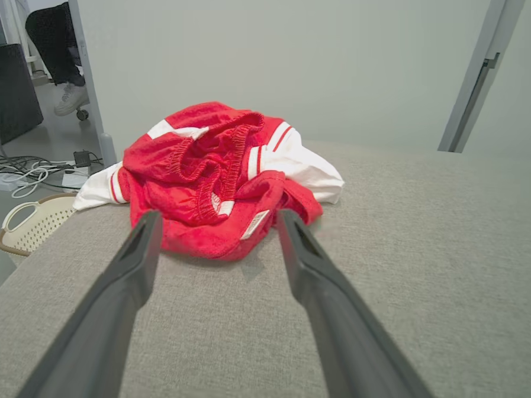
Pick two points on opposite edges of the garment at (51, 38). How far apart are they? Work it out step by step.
True span ≈ 36.6 cm
Edges: (45, 9), (61, 82)
Span in pixels = sqrt((61 - 45)^2 + (82 - 9)^2) = 75 px
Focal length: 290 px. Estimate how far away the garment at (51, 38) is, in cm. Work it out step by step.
Distance from the camera = focal length * true span / span in pixels = 290 * 36.6 / 75 = 141.5 cm
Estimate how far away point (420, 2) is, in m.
0.61
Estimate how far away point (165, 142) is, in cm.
33.7
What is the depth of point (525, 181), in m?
0.37
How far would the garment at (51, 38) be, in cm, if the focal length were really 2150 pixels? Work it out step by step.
Distance from the camera = focal length * true span / span in pixels = 2150 * 36.6 / 75 = 1049.2 cm
